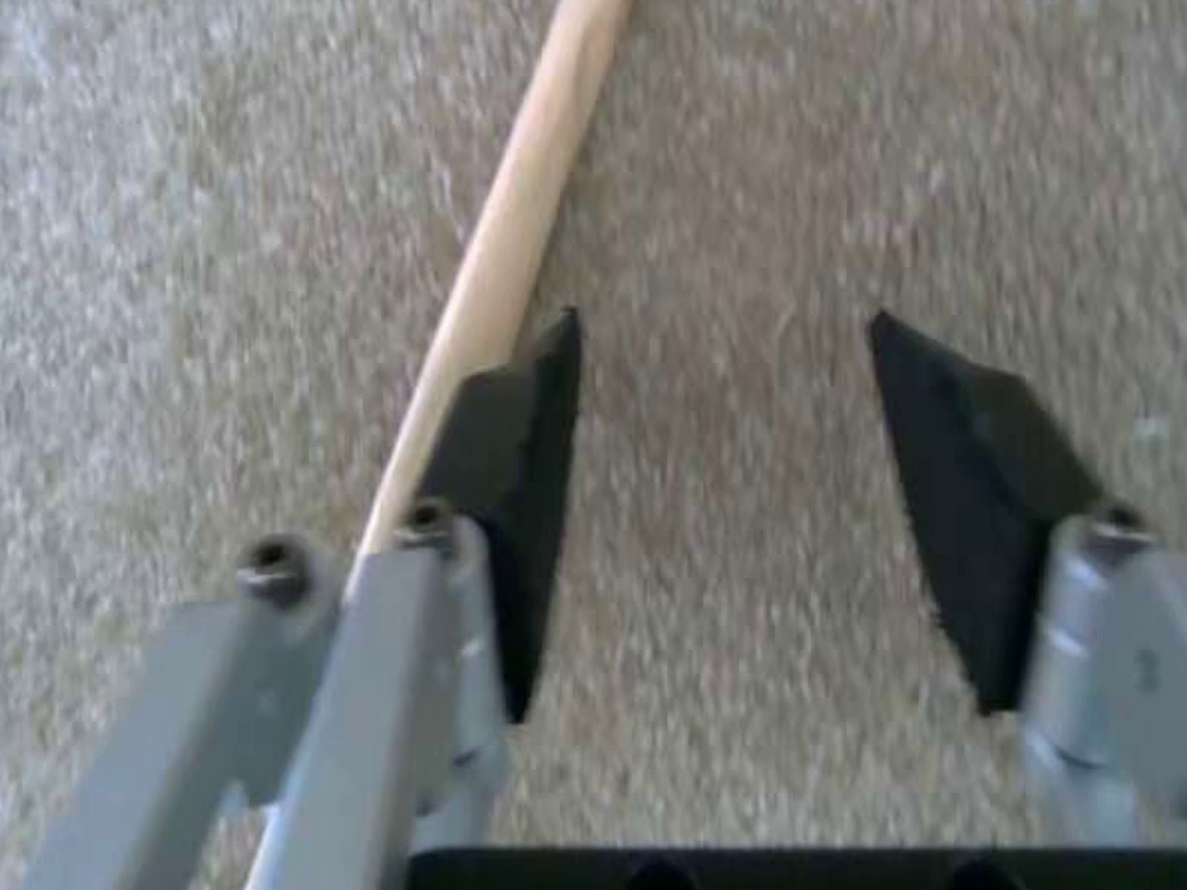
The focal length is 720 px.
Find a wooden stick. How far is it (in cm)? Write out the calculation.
Pixel: (496, 279)
Opposite edges: (491, 188), (555, 211)
Size in the image = sqrt((555 - 491)^2 + (211 - 188)^2) = 68 px
True size: about 1.3 cm
Distance from the camera = focal length * true size / size in the image = 720 * 1.3 / 68 = 13.8 cm
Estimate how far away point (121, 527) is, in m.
0.16
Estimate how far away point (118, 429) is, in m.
0.16
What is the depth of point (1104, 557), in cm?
7.7
